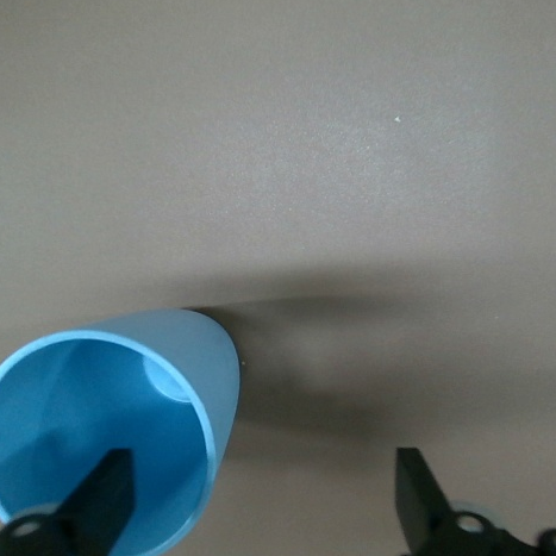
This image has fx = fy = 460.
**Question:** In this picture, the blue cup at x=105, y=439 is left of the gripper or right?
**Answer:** The side of the gripper that the blue cup at x=105, y=439 is on is the left.

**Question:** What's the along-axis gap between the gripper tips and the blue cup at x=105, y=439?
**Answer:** The axial distance from the jaws to the blue cup at x=105, y=439 is 38 millimeters.

